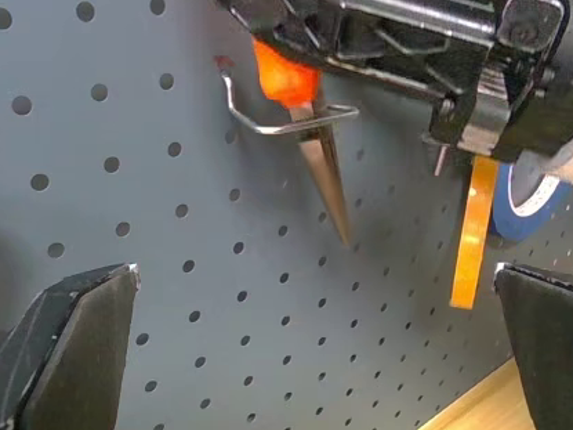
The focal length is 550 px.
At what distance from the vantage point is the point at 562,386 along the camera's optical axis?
3.35 inches

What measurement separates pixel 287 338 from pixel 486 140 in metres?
0.161

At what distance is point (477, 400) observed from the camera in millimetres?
417

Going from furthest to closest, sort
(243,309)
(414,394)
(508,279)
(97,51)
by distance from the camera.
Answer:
(414,394)
(243,309)
(97,51)
(508,279)

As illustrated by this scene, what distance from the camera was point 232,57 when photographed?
198 mm

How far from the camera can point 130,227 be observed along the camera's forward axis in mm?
194

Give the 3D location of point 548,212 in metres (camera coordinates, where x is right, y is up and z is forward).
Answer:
(0.192, 0.002, 0.401)

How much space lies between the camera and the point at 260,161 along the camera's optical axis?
22.1 centimetres

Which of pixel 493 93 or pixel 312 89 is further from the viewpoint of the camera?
pixel 312 89

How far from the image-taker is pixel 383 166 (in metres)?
0.270

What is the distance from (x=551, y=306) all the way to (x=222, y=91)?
0.143 meters

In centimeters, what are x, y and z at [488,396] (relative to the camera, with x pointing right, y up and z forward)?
(15.7, -14.1, 42.1)

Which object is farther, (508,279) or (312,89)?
(312,89)

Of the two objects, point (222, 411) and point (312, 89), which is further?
point (222, 411)

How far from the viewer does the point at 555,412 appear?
3.40 inches

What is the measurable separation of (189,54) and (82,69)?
38 mm

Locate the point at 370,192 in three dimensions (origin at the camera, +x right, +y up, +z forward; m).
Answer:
(0.041, 0.011, 0.270)

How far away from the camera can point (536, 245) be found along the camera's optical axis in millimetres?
414

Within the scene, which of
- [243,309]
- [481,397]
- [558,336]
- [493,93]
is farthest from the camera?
[481,397]

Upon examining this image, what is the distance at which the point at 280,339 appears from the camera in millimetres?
265

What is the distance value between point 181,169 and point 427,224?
16.4 centimetres

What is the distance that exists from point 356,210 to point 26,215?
153 millimetres

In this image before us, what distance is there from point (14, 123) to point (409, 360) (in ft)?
0.909
